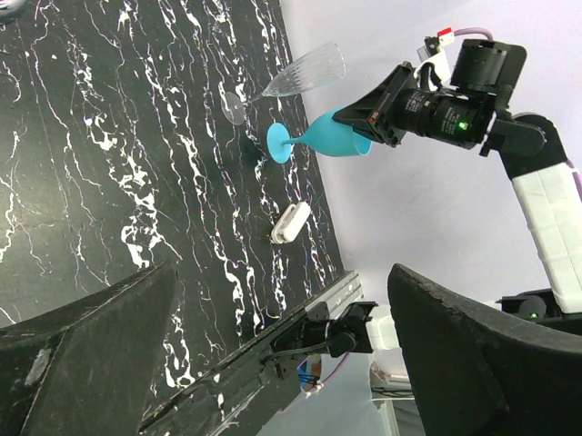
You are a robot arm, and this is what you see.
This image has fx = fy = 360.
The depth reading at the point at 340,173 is 0.885 metres.
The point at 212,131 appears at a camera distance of 0.569 metres.
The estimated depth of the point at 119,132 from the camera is 0.432 metres.
